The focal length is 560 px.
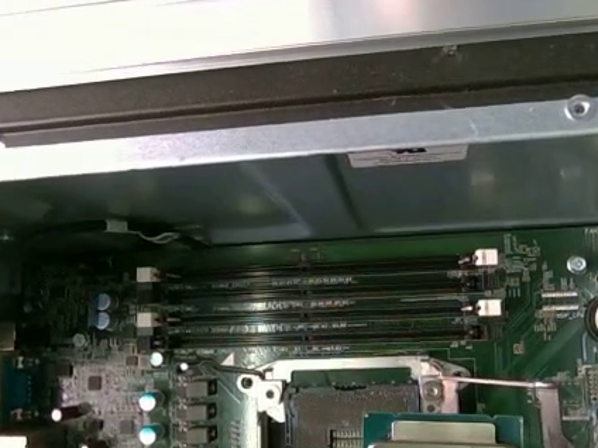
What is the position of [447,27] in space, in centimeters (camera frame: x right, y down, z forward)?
(7.5, -9.8, 28.4)

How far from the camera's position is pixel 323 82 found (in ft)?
0.349

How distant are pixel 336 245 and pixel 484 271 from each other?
6.5cm

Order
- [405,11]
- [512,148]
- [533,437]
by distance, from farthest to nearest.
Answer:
[405,11], [533,437], [512,148]

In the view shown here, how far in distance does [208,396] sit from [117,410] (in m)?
0.047

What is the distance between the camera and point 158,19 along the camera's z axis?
318 mm

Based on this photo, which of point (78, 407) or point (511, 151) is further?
point (78, 407)

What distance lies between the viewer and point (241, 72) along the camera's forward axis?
0.110m

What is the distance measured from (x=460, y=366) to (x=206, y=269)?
0.122 m

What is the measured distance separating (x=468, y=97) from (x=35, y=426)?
24.2 centimetres

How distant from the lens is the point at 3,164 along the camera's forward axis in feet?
0.386

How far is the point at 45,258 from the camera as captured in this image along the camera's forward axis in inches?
10.65

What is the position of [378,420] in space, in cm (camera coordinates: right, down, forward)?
(2.2, 5.5, 15.2)

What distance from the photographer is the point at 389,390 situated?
0.233 m

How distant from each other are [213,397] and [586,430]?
161 mm

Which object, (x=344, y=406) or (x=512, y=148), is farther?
(x=344, y=406)

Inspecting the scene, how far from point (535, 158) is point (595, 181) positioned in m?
0.033

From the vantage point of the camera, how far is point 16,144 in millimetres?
118

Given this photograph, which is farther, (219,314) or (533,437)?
(219,314)

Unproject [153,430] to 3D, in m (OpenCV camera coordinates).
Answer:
(-0.066, 0.094, 0.248)

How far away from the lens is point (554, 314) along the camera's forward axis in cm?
22.8

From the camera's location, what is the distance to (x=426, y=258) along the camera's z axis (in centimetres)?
24.1

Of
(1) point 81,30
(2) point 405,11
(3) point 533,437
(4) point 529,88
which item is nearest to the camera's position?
(4) point 529,88
